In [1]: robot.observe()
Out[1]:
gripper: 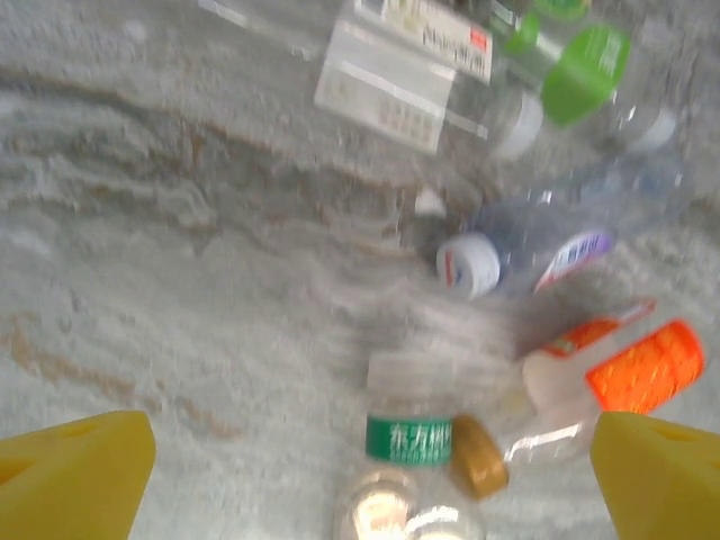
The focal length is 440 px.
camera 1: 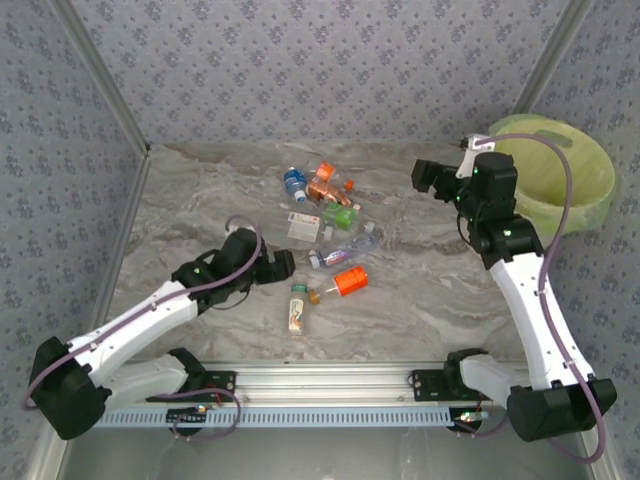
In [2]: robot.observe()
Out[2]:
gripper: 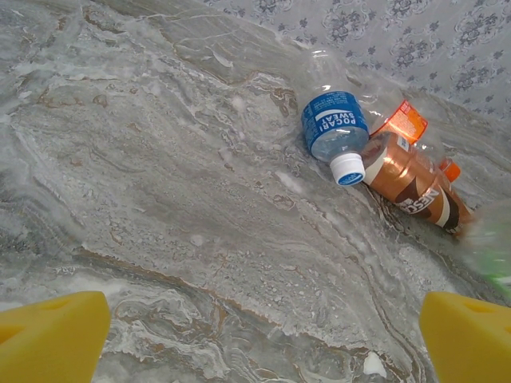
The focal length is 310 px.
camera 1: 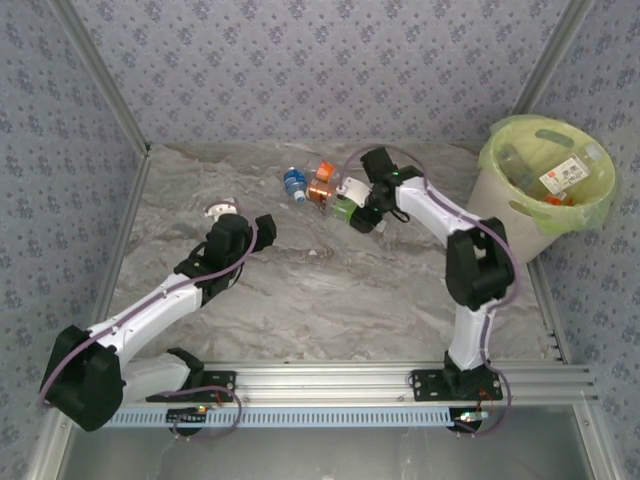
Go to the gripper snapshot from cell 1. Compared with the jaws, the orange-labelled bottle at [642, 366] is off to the right.
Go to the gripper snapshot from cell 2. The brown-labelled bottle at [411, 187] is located 26.7 centimeters from the end effector's fingertips.
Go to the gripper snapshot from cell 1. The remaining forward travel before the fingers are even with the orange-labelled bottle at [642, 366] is 11.6 centimeters.
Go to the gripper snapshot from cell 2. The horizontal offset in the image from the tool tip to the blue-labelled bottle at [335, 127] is 7.0 centimeters to the right.
